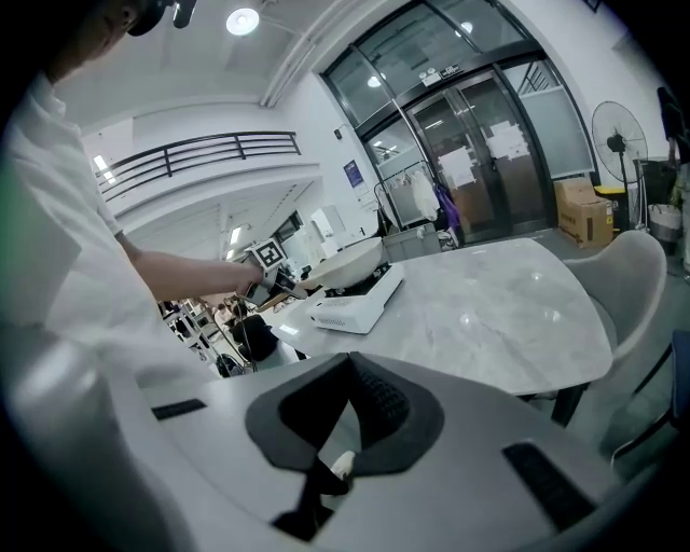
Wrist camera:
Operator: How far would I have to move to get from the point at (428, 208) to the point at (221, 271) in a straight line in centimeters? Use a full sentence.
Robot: In the real scene, the point at (428, 208) and the point at (221, 271) are separated by 266 cm, point to point.
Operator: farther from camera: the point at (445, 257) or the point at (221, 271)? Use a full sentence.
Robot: Of the point at (445, 257) and the point at (221, 271), the one with the larger depth is the point at (445, 257).
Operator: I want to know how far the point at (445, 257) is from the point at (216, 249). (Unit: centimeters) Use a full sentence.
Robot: The actual distance between the point at (445, 257) and the point at (216, 249) is close to 611 cm.
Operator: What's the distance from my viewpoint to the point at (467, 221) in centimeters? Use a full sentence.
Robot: The camera is separated from the point at (467, 221) by 229 cm.
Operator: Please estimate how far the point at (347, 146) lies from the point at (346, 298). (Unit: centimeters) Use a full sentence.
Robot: A straight line from the point at (347, 146) to the point at (346, 298) would be 322 cm long.
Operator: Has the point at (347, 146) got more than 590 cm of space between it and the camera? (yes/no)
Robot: No.
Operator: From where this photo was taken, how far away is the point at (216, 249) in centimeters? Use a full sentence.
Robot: The point at (216, 249) appears at a camera distance of 444 cm.
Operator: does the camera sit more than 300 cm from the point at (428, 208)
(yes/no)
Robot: No.
